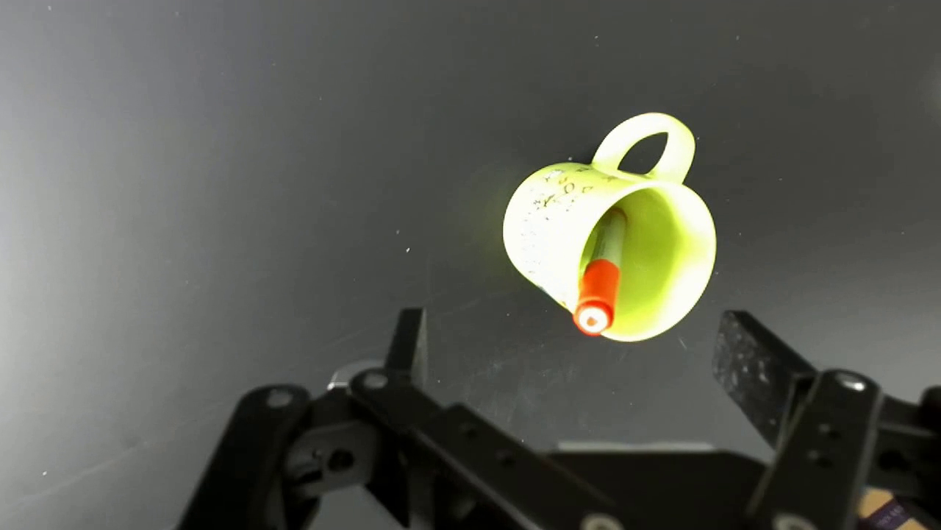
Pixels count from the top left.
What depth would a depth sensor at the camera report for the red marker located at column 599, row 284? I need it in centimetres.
25.6
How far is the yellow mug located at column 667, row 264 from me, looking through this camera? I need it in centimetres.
30.7
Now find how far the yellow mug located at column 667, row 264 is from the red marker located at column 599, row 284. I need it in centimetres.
7.2
